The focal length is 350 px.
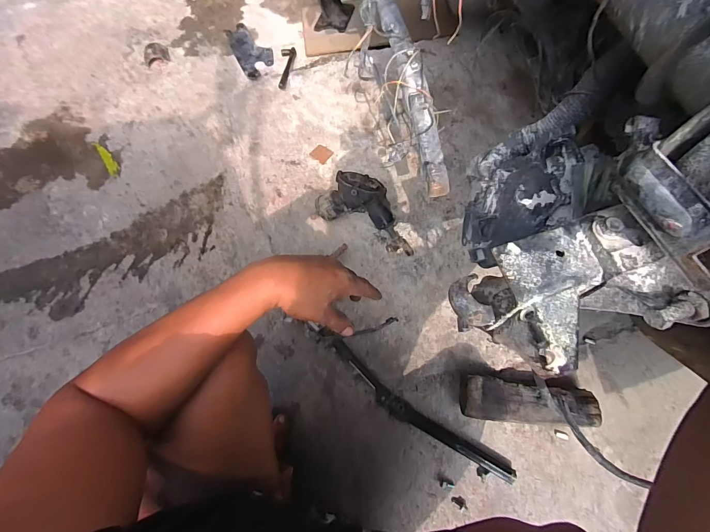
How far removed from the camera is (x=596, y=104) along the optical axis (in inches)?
17.75

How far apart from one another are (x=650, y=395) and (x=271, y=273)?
2.854 ft

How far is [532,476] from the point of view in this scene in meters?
0.704

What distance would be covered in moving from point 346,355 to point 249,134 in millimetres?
690

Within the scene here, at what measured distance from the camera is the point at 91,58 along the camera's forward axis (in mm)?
1196

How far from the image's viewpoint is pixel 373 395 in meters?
0.761

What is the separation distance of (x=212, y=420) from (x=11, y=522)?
19.0 centimetres

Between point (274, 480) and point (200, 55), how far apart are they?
4.285 ft

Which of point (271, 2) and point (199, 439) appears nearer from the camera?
point (199, 439)

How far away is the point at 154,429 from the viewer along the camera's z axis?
0.347 m

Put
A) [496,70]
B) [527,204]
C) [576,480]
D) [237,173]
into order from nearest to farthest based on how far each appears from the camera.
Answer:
[527,204], [576,480], [237,173], [496,70]

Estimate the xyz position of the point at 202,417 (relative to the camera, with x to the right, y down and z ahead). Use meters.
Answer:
(-0.167, 0.166, 0.379)

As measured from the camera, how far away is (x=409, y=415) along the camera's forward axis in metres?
0.723

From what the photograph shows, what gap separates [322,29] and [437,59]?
42.7 cm

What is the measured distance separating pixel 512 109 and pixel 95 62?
1.391m

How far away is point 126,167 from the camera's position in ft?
3.364

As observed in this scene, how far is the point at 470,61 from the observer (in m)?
1.113

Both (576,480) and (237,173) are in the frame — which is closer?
(576,480)

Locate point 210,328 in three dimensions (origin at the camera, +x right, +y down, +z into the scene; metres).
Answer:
(-0.144, 0.062, 0.345)

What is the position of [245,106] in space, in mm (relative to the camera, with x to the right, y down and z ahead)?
(-331, -481, 1044)

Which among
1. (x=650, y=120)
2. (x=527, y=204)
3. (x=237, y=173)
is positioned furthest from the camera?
(x=237, y=173)

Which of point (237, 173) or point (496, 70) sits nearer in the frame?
point (237, 173)

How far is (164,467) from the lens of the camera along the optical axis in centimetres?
37.5
